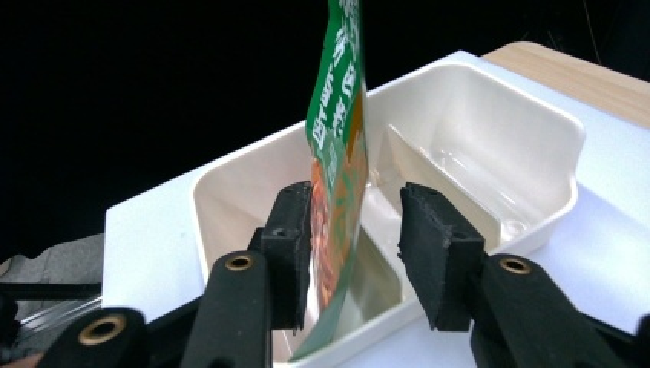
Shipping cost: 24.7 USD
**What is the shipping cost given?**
24.7 USD

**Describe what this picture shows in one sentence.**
Two black gripper fingers are on either side of a green and orange packet standing upright over a divided cream plastic bin on a white surface.

**The point at 495,233 is how far from the camera? Tell me briefly.**
I'd estimate 0.206 m.

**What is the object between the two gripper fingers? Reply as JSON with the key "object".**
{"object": "packet"}

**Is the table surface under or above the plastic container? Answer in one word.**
Under

